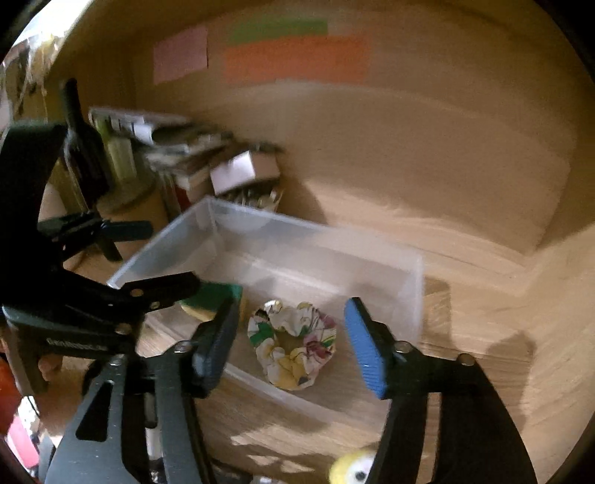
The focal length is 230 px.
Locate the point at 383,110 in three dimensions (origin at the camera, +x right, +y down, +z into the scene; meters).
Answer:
(0.106, -0.160, 0.218)

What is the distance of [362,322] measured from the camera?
0.315 ft

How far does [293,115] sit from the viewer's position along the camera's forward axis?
26.8 cm

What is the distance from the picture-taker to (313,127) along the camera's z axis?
0.269 m

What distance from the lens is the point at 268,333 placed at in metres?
0.193

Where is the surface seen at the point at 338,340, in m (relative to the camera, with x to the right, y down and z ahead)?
(0.045, 0.091, 0.207)

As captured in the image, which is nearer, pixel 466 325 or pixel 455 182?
pixel 466 325

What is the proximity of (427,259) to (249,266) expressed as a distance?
249mm

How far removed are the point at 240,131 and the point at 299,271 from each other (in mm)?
226

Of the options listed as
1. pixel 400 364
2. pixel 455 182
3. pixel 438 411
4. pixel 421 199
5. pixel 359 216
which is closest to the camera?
pixel 400 364

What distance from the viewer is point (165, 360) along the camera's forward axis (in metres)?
0.063

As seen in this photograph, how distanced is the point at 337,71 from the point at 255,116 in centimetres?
13.3

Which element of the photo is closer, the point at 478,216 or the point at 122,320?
the point at 122,320

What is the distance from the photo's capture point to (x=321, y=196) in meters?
0.328

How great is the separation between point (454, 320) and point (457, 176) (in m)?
0.175

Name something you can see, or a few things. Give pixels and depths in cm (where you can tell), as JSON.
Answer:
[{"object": "floral scrunchie", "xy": [294, 344], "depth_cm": 18.6}, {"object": "dark bottle", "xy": [82, 149]}, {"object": "clear plastic bin", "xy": [409, 283]}]

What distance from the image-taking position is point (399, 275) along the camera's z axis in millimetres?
210

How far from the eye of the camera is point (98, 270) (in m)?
0.269
